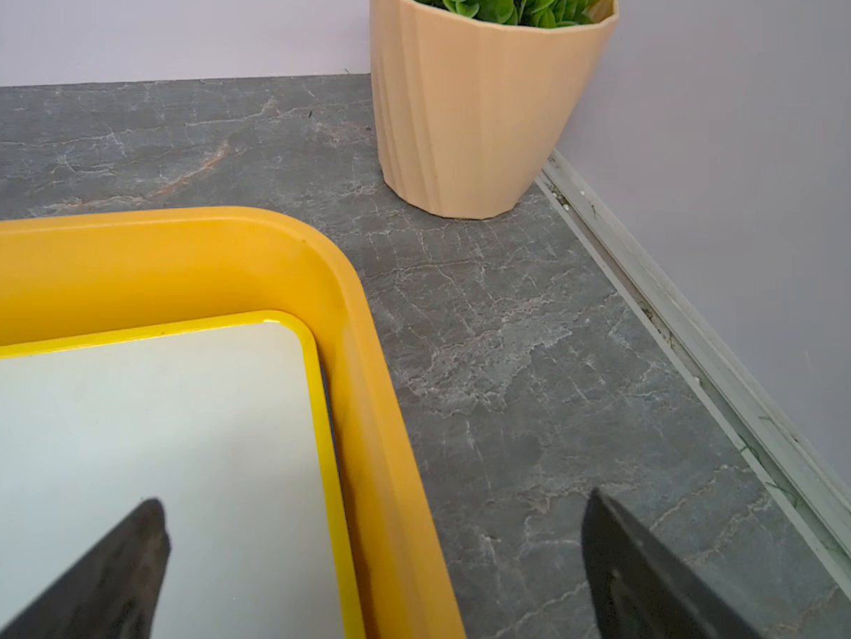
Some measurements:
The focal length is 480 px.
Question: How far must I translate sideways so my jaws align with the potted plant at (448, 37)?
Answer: 3.5 centimetres to the right.

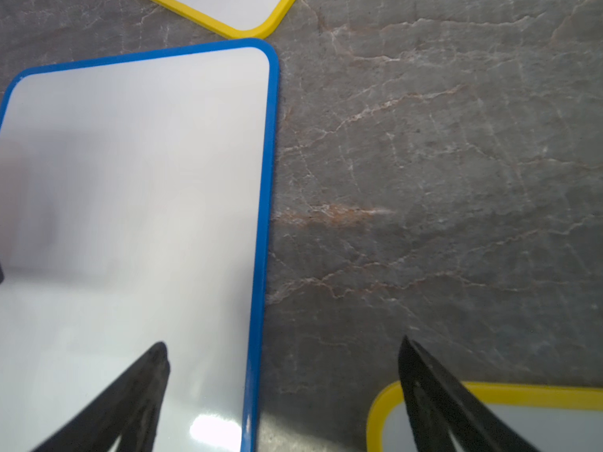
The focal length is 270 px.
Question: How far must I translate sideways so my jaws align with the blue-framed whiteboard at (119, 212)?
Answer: 9.8 centimetres to the left.

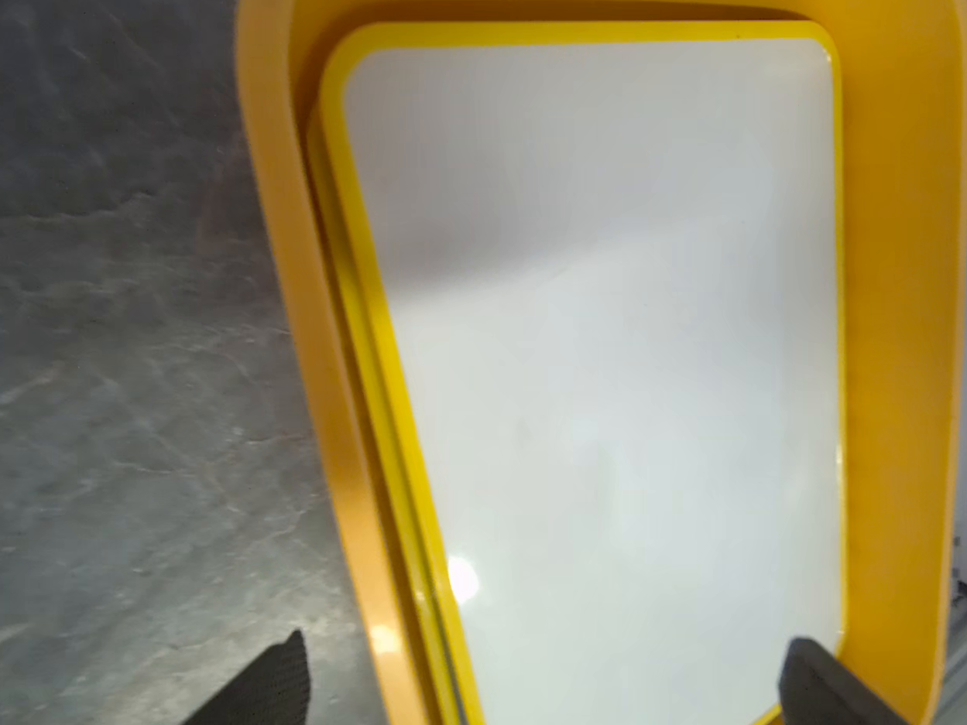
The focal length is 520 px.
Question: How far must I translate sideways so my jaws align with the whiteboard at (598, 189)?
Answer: 2.2 centimetres to the right.

